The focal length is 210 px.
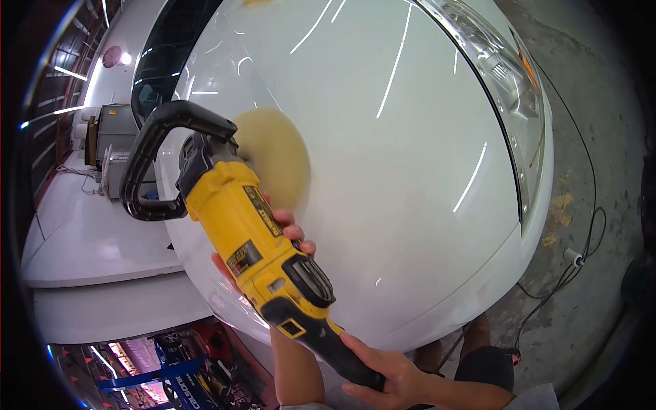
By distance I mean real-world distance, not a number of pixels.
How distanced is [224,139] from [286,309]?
0.684ft

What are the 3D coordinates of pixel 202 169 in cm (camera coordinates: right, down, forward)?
(-14.4, -3.6, 18.8)

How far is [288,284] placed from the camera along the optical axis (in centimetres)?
18.3

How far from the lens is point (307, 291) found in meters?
0.186

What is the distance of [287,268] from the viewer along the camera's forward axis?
18.8 centimetres

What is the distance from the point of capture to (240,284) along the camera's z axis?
0.627 feet

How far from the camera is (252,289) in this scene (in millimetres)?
179

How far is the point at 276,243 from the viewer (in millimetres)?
199

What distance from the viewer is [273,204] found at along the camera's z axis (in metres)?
0.338

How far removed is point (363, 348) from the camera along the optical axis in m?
0.191

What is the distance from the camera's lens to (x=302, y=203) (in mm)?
344

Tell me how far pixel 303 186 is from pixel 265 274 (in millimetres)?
176

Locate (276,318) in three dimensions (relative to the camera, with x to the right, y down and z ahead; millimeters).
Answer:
(-59, 110, 174)

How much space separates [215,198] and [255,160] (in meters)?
0.152

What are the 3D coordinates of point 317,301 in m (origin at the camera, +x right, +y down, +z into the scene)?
(-0.019, 0.095, 0.188)
